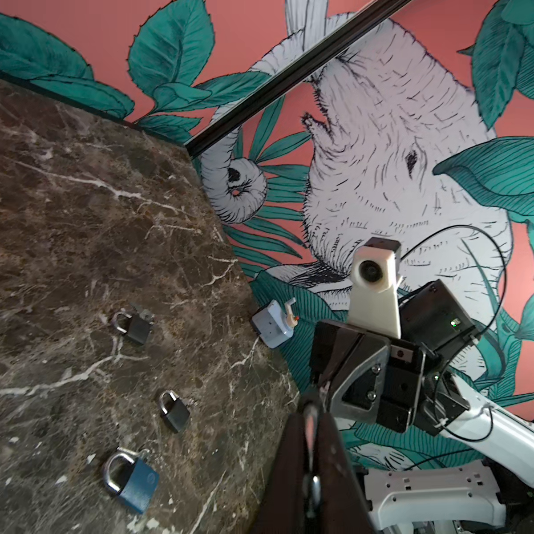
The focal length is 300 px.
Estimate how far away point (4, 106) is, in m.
0.380
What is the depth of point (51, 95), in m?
0.461
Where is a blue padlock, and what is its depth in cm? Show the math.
Location: (143, 479)
Edge pixels: (107, 460), (151, 497)
Size in pixels = √((151 − 107)² + (497 − 460)²) = 57 px
Physical size ≈ 6.1 cm
Distance = focal length × physical size ÷ size in pixels = 300 × 6.1 ÷ 57 = 32.1 cm
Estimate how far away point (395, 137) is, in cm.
70.8
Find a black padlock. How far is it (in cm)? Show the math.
Location: (175, 416)
Edge pixels: (162, 393), (184, 428)
Size in pixels = √((184 − 162)² + (428 − 393)²) = 41 px
Physical size ≈ 5.3 cm
Distance = focal length × physical size ÷ size in pixels = 300 × 5.3 ÷ 41 = 38.8 cm
